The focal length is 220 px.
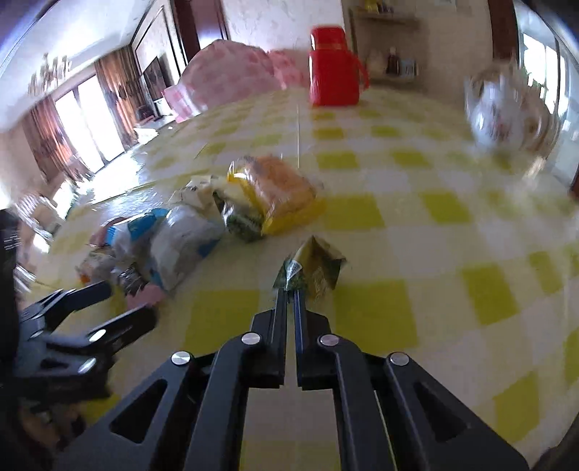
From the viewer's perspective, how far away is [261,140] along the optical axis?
0.380m

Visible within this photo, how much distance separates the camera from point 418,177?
24.3cm

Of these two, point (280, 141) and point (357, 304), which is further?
point (280, 141)

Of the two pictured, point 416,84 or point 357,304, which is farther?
point 416,84

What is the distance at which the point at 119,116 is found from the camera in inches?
128.78

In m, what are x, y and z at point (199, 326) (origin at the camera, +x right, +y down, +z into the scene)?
(-0.069, 0.065, 0.153)

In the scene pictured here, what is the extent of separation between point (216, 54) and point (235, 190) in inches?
47.88

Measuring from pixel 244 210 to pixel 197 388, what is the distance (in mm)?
145

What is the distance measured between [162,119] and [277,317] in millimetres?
3978

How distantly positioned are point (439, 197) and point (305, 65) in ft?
4.075

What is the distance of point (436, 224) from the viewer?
0.613 ft

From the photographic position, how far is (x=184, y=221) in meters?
0.183

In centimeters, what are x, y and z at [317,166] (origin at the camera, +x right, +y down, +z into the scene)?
(3.6, -9.9, 28.3)

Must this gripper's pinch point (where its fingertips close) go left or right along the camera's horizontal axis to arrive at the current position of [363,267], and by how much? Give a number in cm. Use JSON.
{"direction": "right", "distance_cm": 5.8}

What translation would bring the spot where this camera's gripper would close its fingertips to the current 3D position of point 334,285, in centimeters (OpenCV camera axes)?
(3.2, -0.4, 3.0)

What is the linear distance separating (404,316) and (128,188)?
49.2 centimetres

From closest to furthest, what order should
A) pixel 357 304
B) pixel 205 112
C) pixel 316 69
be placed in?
pixel 357 304 → pixel 316 69 → pixel 205 112

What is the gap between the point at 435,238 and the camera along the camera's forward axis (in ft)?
0.575

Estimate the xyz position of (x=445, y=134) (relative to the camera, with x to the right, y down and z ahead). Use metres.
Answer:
(0.315, -0.214, 0.334)

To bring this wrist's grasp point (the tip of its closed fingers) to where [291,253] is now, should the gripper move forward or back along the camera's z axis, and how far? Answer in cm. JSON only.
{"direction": "forward", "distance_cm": 5.7}

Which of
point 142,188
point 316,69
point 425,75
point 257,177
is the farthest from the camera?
point 425,75

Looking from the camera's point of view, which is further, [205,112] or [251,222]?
[205,112]

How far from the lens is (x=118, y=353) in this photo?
0.137 meters

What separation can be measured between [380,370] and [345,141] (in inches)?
13.54

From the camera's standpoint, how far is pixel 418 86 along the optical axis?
85.5 centimetres

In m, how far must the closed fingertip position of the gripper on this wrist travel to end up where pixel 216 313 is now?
0.067

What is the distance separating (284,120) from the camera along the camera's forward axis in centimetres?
44.8
